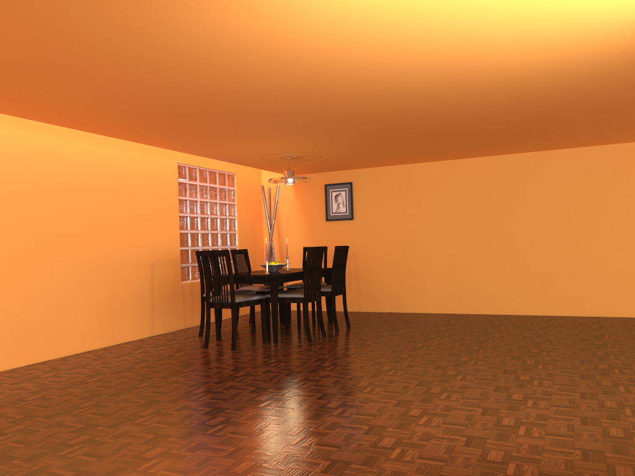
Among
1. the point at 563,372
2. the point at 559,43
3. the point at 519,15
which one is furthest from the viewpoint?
the point at 563,372

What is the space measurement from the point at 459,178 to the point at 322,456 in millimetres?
4542

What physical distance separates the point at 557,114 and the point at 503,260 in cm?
219

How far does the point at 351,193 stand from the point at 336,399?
4008mm

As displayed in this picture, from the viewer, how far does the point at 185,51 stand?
2.51 meters

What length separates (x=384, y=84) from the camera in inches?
124

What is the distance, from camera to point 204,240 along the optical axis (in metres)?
6.07

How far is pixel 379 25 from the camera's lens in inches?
90.3

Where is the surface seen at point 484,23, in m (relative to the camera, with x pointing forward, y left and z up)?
(2.31, -0.70, 0.90)

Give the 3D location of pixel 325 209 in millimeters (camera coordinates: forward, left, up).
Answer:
(6763, -103, 347)

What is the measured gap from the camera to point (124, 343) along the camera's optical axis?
4.87m

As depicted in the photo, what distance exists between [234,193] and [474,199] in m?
2.80

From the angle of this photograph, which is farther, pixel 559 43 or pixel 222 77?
pixel 222 77

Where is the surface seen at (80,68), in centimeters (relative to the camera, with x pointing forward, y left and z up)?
(269, 116, 83)

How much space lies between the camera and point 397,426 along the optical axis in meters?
2.41

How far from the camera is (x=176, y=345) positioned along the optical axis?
468cm

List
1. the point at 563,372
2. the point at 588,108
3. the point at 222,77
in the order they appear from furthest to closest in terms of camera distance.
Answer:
the point at 588,108 > the point at 563,372 > the point at 222,77

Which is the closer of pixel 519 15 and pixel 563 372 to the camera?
pixel 519 15

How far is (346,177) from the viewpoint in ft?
21.9

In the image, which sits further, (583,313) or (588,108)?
(583,313)

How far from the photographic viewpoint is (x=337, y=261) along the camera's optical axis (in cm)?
524

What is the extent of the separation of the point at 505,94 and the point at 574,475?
2.35 metres

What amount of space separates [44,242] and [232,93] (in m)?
2.09
